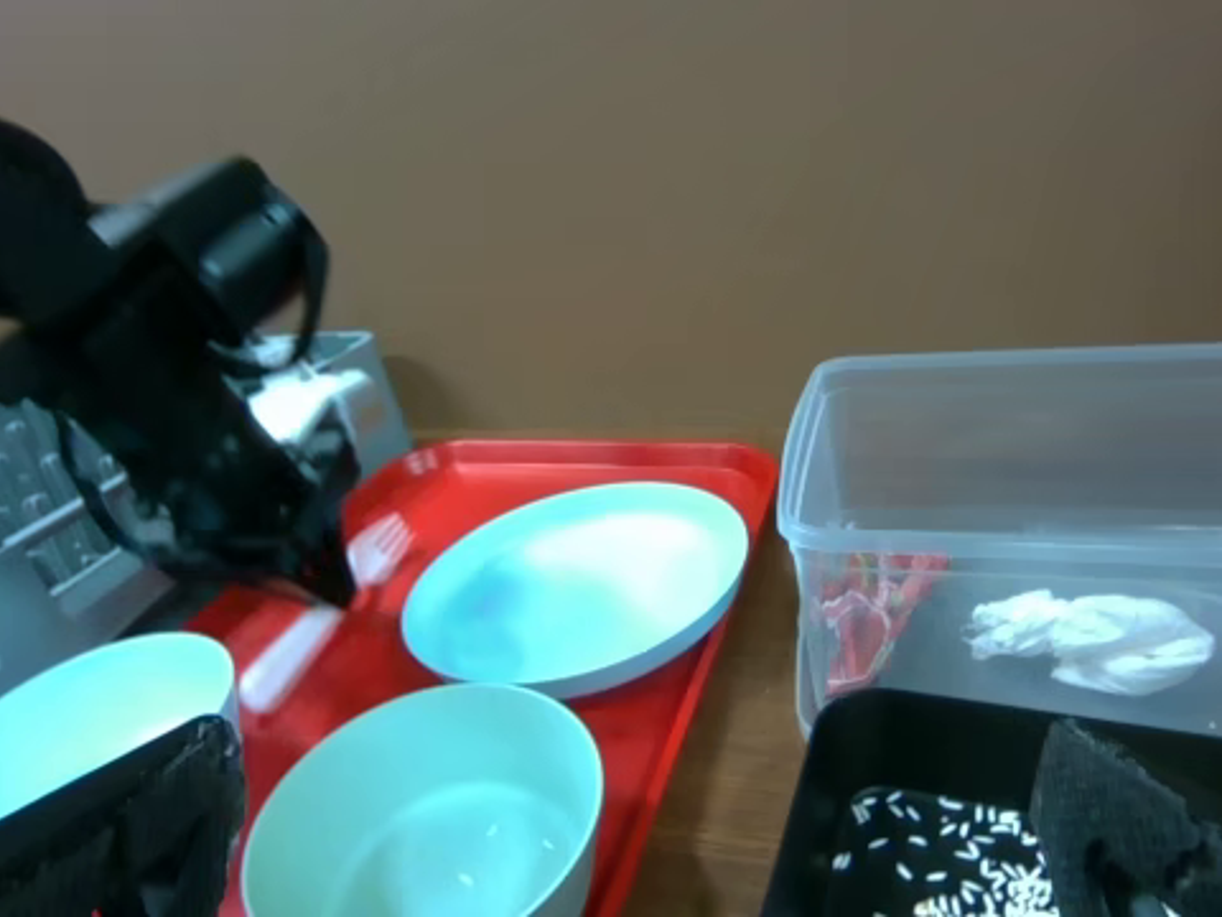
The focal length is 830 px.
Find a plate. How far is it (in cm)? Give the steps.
Pixel: (581, 589)
Endpoints: (410, 649), (746, 537)
Size in the image = sqrt((746 - 410)**2 + (649 - 537)**2) = 354 px
Physical size ~ 18.6 cm
Depth = focal length * physical size / size in the image = 830 * 18.6 / 354 = 43.6 cm
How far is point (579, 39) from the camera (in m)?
0.533
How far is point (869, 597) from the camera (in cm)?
30.7
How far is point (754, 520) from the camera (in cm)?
49.5
